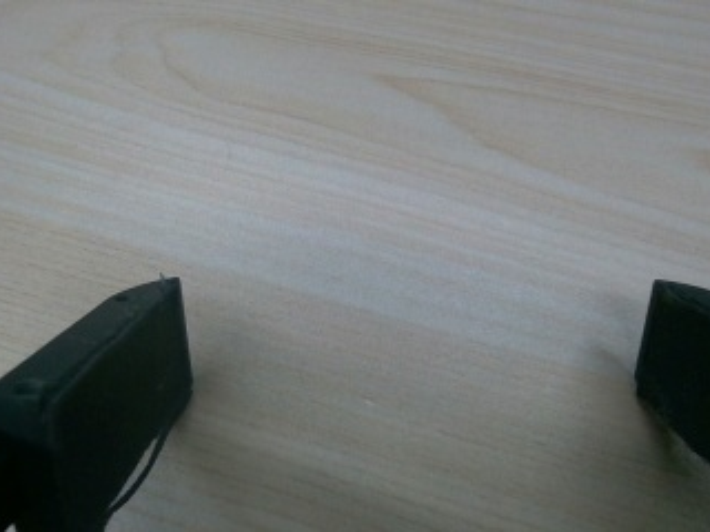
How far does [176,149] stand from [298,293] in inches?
2.13

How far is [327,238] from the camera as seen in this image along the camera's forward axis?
4.51 inches

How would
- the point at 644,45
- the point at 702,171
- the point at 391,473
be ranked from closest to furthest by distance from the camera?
1. the point at 391,473
2. the point at 702,171
3. the point at 644,45

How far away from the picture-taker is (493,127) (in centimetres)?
12.9

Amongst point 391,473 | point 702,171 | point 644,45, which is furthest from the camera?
point 644,45

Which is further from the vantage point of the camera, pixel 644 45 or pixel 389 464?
pixel 644 45

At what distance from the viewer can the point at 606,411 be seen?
9.4cm

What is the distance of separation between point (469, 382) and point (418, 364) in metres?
0.01

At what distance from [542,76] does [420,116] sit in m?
0.04

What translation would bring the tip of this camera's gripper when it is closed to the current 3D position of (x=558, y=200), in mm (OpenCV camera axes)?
(38, -23, 6)

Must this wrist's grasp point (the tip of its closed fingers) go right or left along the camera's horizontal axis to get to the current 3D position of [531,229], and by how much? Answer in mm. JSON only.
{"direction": "right", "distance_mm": 30}

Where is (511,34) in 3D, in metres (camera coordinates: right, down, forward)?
(0.048, -0.071, 0.146)

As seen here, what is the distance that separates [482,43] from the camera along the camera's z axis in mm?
145

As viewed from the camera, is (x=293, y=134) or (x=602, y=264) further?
(x=293, y=134)

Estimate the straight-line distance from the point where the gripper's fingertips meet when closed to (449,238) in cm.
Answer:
1.6

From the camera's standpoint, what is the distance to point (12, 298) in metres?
0.11

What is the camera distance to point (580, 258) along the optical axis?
110 mm

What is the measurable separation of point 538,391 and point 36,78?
0.16 metres

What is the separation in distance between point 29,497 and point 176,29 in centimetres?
14.0

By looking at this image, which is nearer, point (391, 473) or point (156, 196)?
point (391, 473)

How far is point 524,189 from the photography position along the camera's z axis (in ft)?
0.39

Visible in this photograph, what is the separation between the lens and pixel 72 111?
13.5 centimetres

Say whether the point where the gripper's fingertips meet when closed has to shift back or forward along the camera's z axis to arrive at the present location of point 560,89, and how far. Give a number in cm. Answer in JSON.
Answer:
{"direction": "forward", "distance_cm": 2.3}

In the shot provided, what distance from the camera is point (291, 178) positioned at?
4.84 inches

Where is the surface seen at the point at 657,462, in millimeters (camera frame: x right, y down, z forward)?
(58, 38, 90)

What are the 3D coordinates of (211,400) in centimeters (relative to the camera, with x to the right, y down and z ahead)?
(-2.9, 2.7, 9.8)
